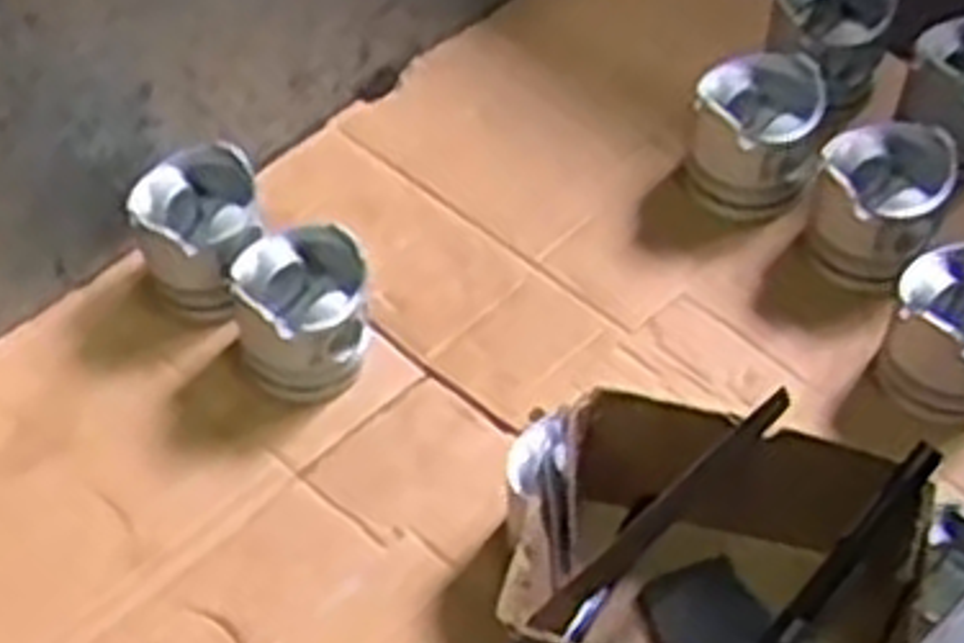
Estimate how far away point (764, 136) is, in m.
1.135
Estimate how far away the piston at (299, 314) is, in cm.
109.6
